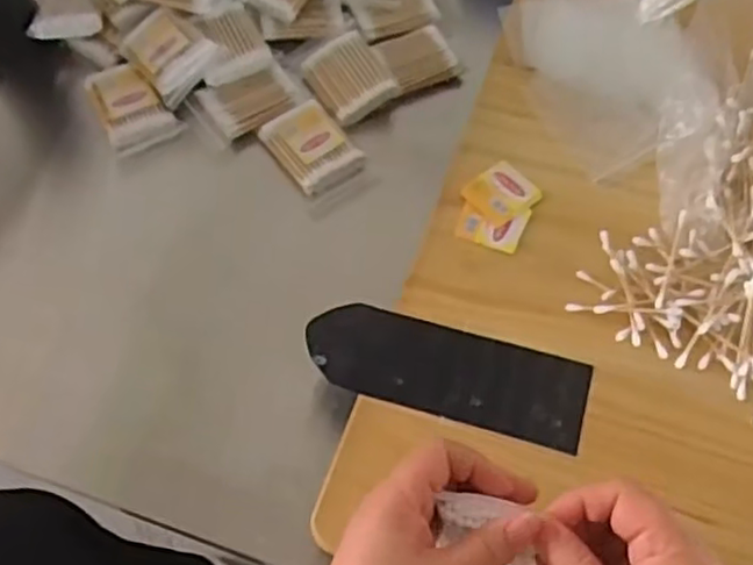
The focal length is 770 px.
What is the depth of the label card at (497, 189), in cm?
55.7
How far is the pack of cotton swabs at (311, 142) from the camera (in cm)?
62.7
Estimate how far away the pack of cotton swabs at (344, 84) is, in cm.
65.8
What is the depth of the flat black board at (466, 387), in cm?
49.6
